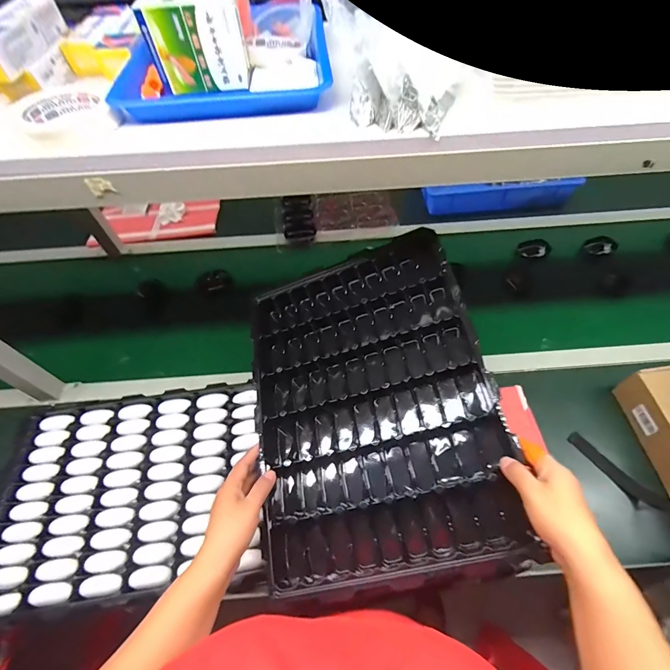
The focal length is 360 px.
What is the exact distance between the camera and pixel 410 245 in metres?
0.58

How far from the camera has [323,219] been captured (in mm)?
1025

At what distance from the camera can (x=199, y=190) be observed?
1.978ft

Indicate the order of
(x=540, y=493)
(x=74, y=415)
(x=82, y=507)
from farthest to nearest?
(x=74, y=415), (x=82, y=507), (x=540, y=493)

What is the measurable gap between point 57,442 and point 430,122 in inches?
31.28

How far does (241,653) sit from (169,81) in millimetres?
564

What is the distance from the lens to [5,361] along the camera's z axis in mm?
1014

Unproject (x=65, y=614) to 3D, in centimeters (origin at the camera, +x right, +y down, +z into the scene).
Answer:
(-38.8, 40.6, 52.7)

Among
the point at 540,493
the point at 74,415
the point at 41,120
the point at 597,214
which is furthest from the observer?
the point at 597,214

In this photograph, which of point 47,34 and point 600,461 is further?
point 600,461

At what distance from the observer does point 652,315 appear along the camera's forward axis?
783 millimetres

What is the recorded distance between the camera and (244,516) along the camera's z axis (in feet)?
1.37

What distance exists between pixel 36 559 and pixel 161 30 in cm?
74.1

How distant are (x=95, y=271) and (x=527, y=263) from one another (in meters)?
1.12

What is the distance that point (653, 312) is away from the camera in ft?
2.57

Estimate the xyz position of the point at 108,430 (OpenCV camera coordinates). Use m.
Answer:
(-0.418, 0.180, 0.683)

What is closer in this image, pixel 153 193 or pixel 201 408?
pixel 153 193

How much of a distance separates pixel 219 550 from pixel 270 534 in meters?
0.07

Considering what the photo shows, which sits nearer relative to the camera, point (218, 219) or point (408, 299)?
point (408, 299)

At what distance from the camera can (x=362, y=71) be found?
1.236ft

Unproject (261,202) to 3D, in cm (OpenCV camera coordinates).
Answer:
(-20.6, -37.9, 105.7)

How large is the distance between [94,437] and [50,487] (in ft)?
0.32

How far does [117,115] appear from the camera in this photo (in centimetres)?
43.8
